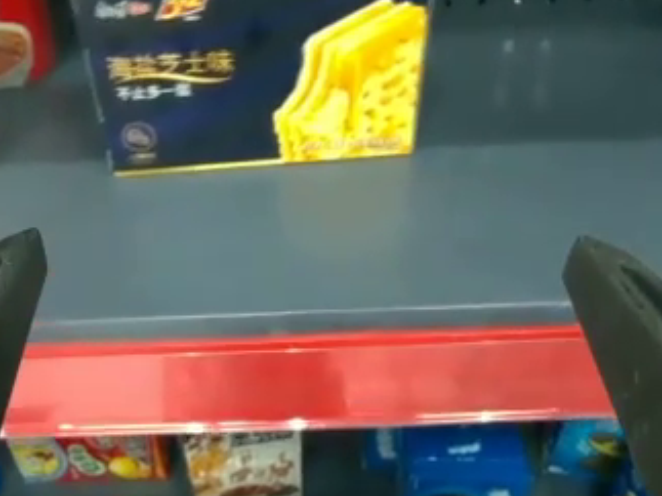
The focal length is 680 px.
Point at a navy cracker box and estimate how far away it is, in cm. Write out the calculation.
Pixel: (255, 37)
Edge pixels: (88, 63), (425, 40)
Size in the image = sqrt((425 - 88)**2 + (63 - 40)**2) = 338 px
Real size ~ 14.8 cm
Depth = focal length * real size / size in the image = 680 * 14.8 / 338 = 29.8 cm
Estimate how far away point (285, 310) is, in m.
0.261
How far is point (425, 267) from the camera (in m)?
0.279
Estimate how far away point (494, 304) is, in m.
0.263
